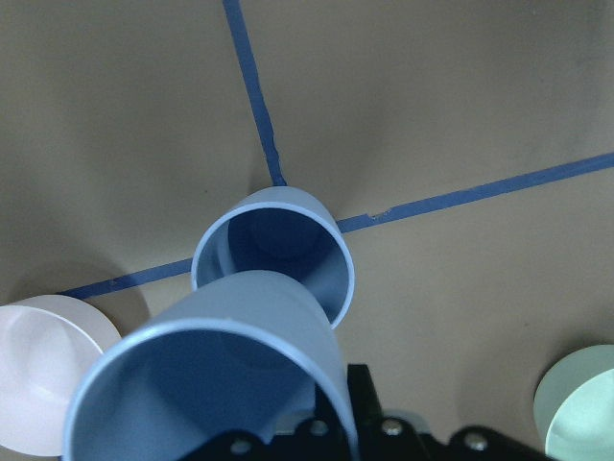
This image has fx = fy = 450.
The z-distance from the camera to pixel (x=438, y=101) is 29 cm.
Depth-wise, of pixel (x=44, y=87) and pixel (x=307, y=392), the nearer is pixel (x=307, y=392).
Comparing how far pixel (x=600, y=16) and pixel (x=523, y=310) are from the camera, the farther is pixel (x=523, y=310).
